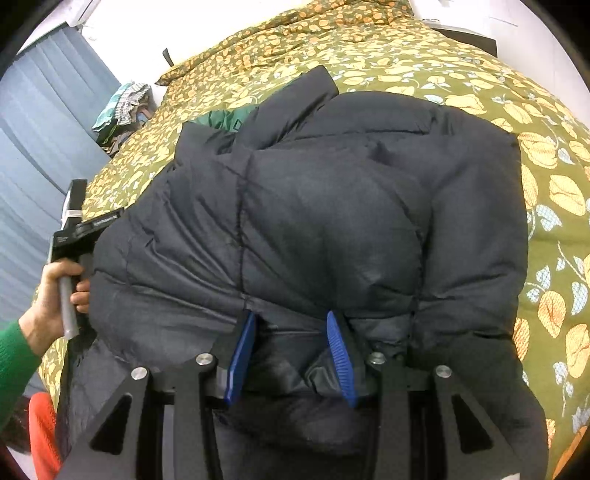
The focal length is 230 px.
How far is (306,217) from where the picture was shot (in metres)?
0.10

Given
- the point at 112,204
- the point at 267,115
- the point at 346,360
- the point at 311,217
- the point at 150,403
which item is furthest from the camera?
the point at 112,204

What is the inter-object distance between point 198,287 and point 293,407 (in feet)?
0.27

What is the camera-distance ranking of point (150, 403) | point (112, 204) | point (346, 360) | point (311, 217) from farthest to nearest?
point (112, 204) → point (311, 217) → point (346, 360) → point (150, 403)

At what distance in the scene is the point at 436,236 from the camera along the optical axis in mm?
92

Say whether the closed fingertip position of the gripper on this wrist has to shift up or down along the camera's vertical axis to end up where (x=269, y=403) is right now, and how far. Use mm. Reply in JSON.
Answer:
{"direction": "down", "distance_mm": 35}

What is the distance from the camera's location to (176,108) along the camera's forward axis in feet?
2.71

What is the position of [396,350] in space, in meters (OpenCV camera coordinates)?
(0.048, 0.044, 0.092)

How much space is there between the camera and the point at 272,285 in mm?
111

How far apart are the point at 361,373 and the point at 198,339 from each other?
84 millimetres

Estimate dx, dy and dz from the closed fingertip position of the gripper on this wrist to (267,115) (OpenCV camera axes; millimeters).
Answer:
(-24, -164, 50)

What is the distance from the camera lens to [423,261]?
94 mm

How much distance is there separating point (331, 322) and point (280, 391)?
1.64 inches

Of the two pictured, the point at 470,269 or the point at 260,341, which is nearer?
the point at 470,269

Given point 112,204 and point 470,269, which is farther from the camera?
point 112,204

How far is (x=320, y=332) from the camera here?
111mm

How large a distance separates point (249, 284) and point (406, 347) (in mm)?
83

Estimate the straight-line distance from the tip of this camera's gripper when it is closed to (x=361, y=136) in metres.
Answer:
0.13

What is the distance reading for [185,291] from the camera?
12.3cm

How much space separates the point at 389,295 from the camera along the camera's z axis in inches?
3.65

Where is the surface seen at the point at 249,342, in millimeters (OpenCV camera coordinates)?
(-19, 37, 94)

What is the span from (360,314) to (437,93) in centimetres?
26.9

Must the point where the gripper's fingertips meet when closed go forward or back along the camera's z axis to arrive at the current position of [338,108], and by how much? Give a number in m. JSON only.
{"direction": "forward", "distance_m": 0.028}

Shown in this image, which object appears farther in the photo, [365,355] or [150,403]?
[365,355]

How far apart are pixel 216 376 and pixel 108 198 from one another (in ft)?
2.32

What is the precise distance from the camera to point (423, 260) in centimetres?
9.4

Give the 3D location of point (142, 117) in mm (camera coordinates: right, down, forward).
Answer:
(-1424, -1313, 1527)
